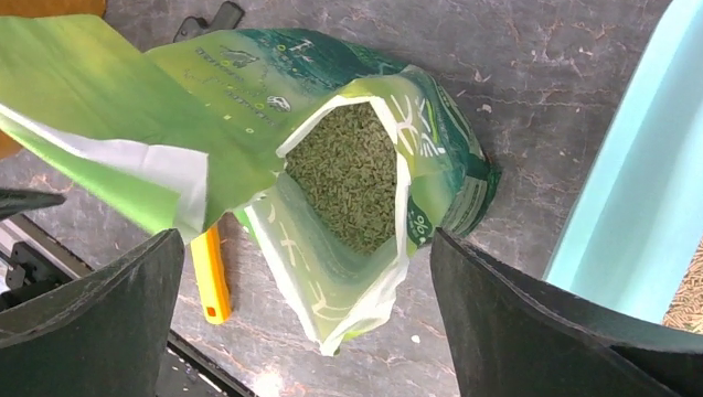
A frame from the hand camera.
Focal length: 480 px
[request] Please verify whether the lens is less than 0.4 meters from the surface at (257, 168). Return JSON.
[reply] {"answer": true}
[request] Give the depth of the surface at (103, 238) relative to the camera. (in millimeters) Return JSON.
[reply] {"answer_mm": 546}
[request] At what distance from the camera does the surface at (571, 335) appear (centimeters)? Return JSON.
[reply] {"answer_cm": 7.4}
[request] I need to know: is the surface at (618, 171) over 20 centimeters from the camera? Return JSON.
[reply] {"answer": true}
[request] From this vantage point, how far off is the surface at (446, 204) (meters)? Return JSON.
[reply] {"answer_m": 0.241}
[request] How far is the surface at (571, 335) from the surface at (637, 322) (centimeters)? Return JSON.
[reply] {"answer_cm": 1.5}
